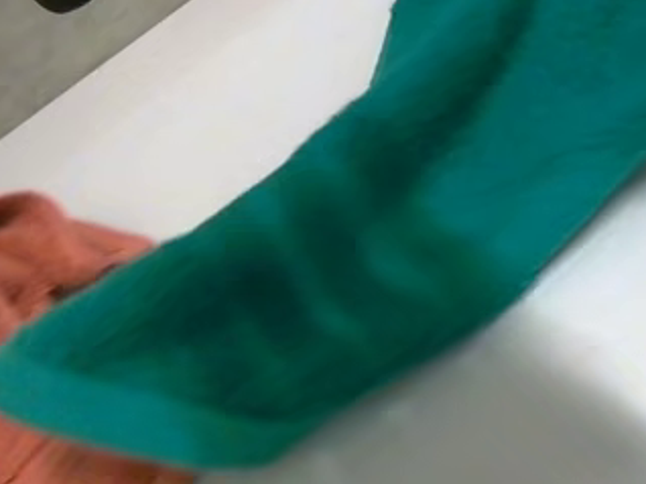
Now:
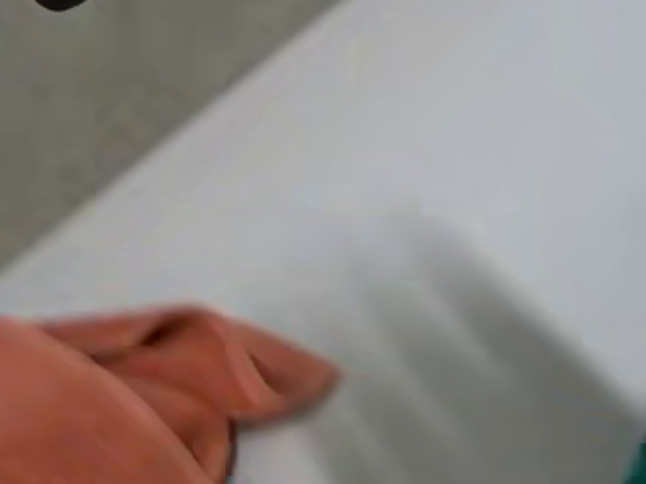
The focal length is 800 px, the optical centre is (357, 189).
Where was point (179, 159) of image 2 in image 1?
[47, 134]
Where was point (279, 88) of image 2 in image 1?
[144, 69]
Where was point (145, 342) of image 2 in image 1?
out of view
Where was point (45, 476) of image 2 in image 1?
out of view
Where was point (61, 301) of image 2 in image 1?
out of view
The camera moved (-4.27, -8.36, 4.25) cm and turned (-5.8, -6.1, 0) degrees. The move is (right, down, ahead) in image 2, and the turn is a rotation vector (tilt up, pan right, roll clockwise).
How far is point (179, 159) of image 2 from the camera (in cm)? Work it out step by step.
In image 1: (47, 134)
Lens distortion: small
Without the rotation = (47, 134) rotated by (5.8, 6.1, 0) degrees = (138, 55)
Disparity in y = 55 - 159 = -104 px
Pixels from centre = 55 - 189 = -134 px
Depth = (focal length · move down - pixels from centre · move ahead) / disparity = (800 · (-8.36) - (-134) · 4.25) / (-104) = (-6688 - (-569.5)) / (-104) = -6118.5 / (-104) = 58.8 cm
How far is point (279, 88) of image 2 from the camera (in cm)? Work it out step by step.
In image 1: (144, 69)
Lens distortion: small
Without the rotation = (144, 69) rotated by (5.8, 6.1, 0) degrees = (230, -12)
Disparity in y = -12 - 88 = -100 px
Pixels from centre = -12 - 189 = -201 px
Depth = (focal length · move down - pixels from centre · move ahead) / disparity = (800 · (-8.36) - (-201) · 4.25) / (-100) = (-6688 - (-854.25)) / (-100) = -5833.75 / (-100) = 58.3 cm
